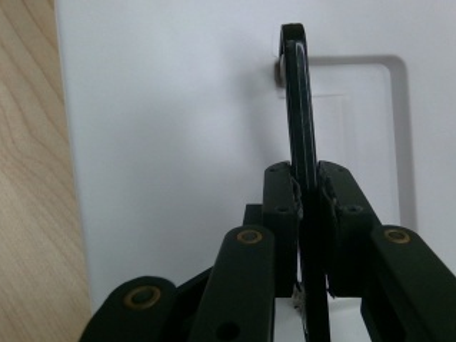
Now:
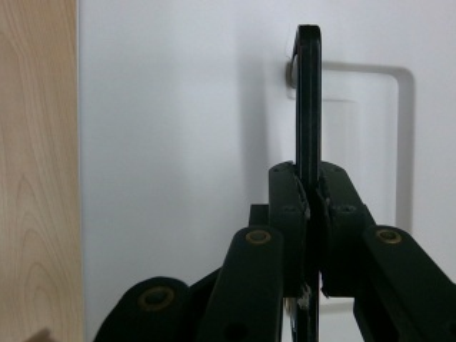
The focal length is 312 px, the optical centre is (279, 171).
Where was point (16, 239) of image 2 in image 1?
out of view
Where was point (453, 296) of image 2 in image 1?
on the gripper
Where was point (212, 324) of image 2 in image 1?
on the gripper
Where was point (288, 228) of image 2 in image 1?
on the gripper
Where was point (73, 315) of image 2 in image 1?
out of view
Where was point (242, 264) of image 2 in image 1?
on the gripper
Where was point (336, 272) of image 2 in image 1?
on the gripper
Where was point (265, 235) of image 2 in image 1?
on the gripper
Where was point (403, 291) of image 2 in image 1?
on the gripper
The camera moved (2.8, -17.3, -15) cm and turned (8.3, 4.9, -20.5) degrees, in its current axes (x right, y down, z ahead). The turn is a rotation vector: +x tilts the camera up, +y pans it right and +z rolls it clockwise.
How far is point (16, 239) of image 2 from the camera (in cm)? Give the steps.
Match in image 1: out of view, so can't triangulate
Depth: about 26.6 cm
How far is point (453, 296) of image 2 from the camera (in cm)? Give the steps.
Match in image 1: it moves with the camera, so can't triangulate
Depth: about 5.4 cm
